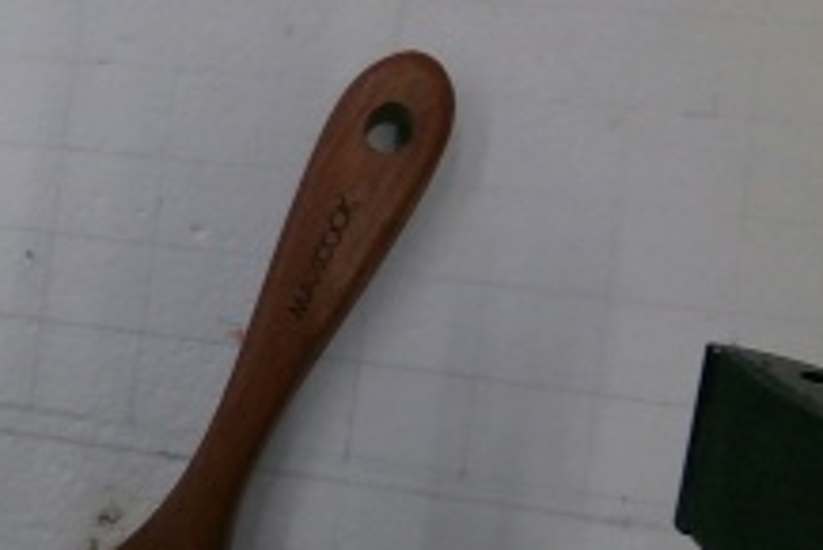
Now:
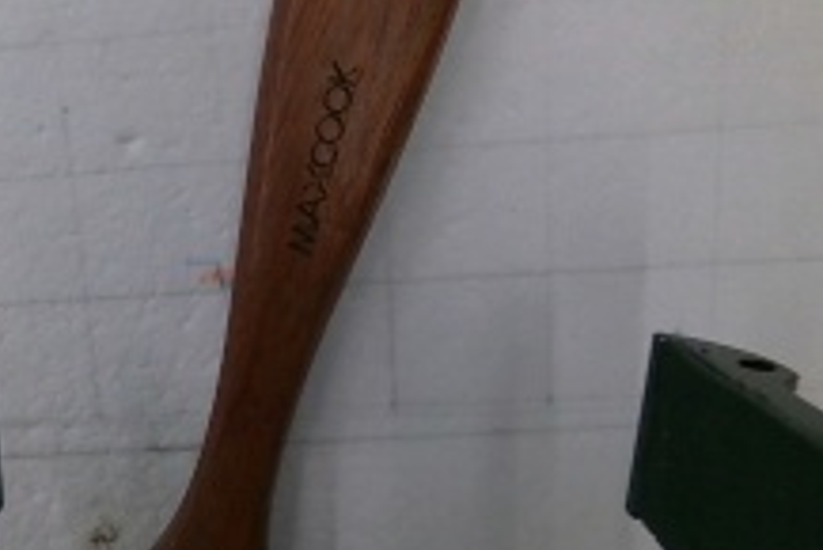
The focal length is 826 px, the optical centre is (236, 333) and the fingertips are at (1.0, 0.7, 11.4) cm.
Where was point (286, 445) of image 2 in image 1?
[256, 468]
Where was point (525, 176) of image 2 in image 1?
[469, 305]
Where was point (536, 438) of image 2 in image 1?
[447, 502]
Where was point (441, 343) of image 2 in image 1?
[390, 414]
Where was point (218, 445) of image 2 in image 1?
[208, 448]
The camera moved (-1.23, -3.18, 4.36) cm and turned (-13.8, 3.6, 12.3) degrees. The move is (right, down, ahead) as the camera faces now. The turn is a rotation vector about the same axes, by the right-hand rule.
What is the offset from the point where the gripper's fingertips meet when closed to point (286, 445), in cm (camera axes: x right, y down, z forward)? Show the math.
Same point in image 1: (256, 468)
Lens distortion: small
Corrected for the turn = (256, 468) rotated by (13.8, -3.6, -12.3) degrees = (211, 267)
Disparity in y = 267 - 445 = -178 px
Pixels from centre = 267 - 333 = -66 px
Depth = (focal length · move down - pixels from centre · move ahead) / disparity = (826 · (-3.18) - (-66) · 4.36) / (-178) = (-2626.68 - (-287.76)) / (-178) = -2338.92 / (-178) = 13.1 cm
Right of the camera = (x - centre x) · depth / focal length = (286 - 236) · 13.1 / 826 = 0.8 cm
Down from the camera = (y - centre y) · depth / focal length = (445 - 333) · 13.1 / 826 = 1.8 cm
From the fingertips = (right, down, depth) - fingertips = (0.8, 1.8, 13.1) - (1.0, 0.7, 11.4) = (-0.2, 1.1, 1.7) cm
Between the fingers? maybe
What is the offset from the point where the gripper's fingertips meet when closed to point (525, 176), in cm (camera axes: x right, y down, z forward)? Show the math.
Same point in image 1: (469, 305)
Lens distortion: small
Corrected for the turn = (469, 305) rotated by (13.8, -3.6, -12.3) degrees = (390, 58)
Disparity in x = 390 - 525 = -135 px
Pixels from centre = 390 - 236 = 154 px
Depth = (focal length · move right - pixels from centre · move ahead) / disparity = (826 · (-1.23) - 154 · 4.36) / (-135) = (-1015.98 - 671.44) / (-135) = -1687.42 / (-135) = 12.5 cm
Right of the camera = (x - centre x) · depth / focal length = (525 - 236) · 12.5 / 826 = 4.4 cm
Down from the camera = (y - centre y) · depth / focal length = (176 - 333) · 12.5 / 826 = -2.4 cm
From the fingertips = (right, down, depth) - fingertips = (4.4, -2.4, 12.5) - (1.0, 0.7, 11.4) = (3.4, -3.1, 1.1) cm
Between the fingers? no
